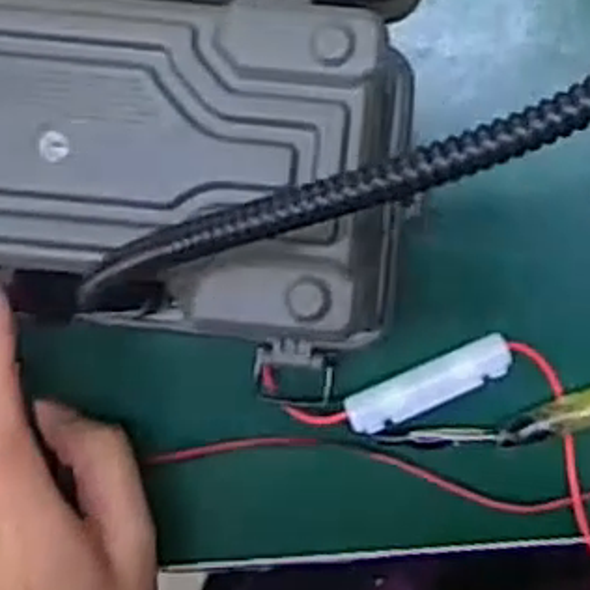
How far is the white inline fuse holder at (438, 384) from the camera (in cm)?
35.2
